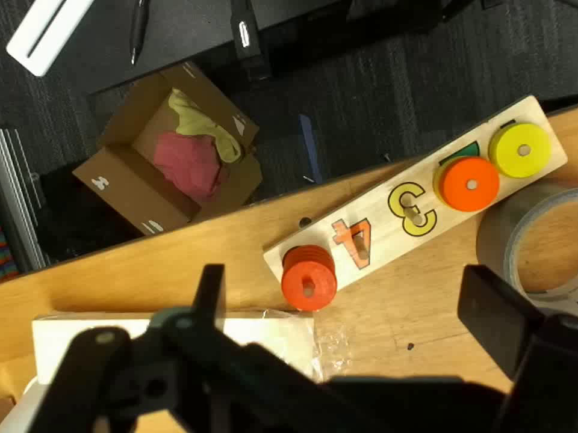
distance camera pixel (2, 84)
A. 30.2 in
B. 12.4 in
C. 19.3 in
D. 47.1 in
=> D
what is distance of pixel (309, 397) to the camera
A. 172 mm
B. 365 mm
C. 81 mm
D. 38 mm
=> C
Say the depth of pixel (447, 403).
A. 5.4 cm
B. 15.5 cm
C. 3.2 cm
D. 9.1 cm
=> D
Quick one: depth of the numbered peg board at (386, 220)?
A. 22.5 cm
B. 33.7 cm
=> B
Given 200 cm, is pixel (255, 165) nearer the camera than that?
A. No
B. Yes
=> B
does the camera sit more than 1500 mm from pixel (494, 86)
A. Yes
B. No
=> B
